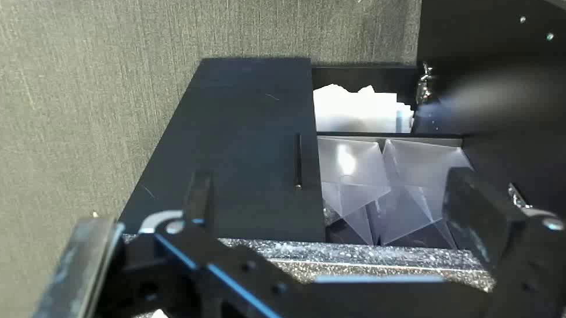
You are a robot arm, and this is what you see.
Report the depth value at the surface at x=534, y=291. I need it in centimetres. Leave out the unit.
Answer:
8.8
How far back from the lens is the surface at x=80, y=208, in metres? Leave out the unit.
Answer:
1.677
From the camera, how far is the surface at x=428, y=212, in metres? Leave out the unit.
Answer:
0.759
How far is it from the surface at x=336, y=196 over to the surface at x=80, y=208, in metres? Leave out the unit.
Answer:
1.292
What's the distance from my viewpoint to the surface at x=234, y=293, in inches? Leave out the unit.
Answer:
3.4
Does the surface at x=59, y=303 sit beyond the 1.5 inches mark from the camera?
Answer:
yes
